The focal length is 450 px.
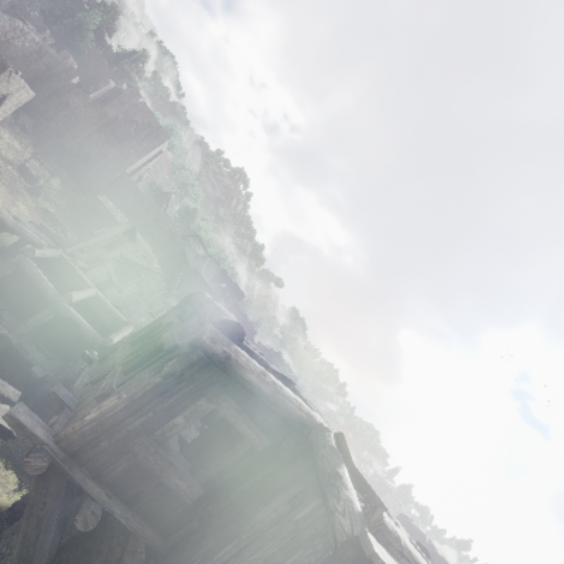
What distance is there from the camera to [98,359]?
34.0ft

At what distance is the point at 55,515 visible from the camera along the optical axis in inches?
234

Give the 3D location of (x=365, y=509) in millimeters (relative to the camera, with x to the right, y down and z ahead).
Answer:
(1001, 2767, 5183)

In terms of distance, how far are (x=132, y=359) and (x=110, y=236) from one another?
668 inches

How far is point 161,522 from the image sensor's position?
6.36 meters

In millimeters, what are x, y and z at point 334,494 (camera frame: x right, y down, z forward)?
(651, 2691, 5421)

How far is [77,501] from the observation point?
31.6 feet

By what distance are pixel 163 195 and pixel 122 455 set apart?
79896 mm

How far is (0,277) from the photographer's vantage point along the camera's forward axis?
1732 cm

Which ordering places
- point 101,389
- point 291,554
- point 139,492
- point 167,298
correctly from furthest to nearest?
1. point 167,298
2. point 101,389
3. point 139,492
4. point 291,554

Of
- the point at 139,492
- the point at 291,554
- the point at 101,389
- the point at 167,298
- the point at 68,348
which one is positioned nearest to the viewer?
the point at 291,554

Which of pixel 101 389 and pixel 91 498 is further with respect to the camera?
pixel 101 389

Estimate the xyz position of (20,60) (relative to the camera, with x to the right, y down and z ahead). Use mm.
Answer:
(-24484, -20273, 44607)

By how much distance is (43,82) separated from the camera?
47014mm

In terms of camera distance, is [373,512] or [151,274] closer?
[373,512]

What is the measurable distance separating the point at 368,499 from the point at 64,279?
17.3 meters

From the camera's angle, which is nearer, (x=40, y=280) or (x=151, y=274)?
(x=40, y=280)

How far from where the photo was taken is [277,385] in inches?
266

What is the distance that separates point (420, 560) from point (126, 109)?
171 feet

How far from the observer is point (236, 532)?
581 cm

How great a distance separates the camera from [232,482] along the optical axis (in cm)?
666

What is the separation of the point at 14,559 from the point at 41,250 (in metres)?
14.5

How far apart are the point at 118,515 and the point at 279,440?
8.39 ft
